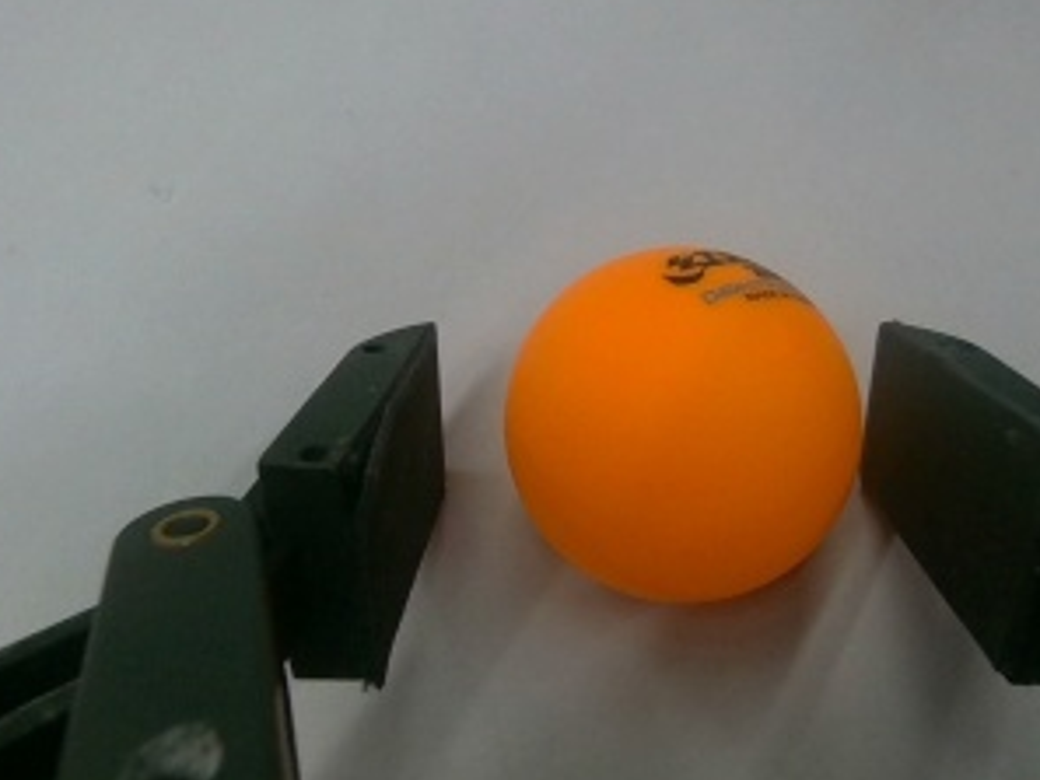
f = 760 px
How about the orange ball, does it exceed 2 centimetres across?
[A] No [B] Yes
B
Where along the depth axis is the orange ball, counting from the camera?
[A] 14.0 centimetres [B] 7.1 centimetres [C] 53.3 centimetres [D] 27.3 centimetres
B
